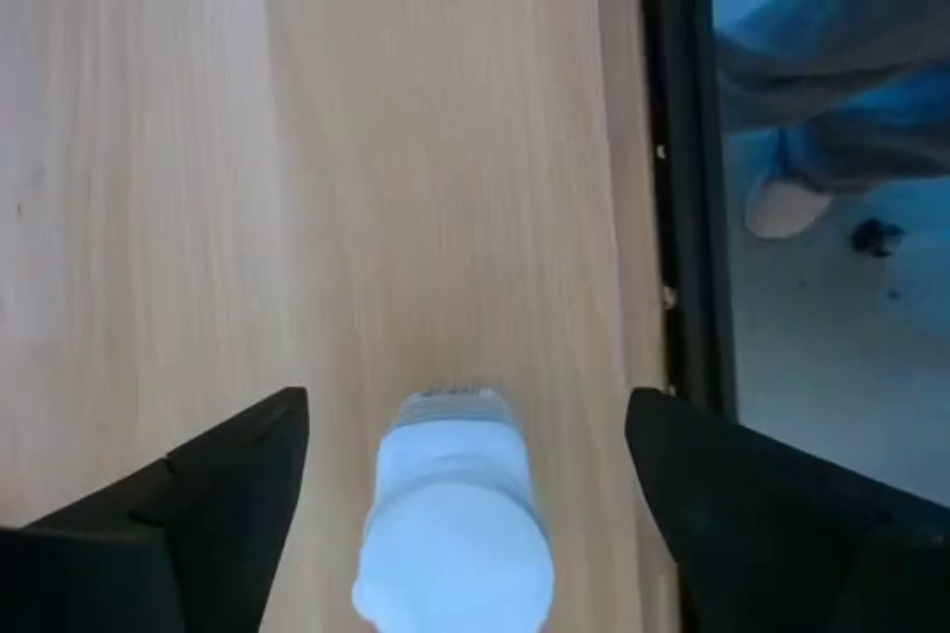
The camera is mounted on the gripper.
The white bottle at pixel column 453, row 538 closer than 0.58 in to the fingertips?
No
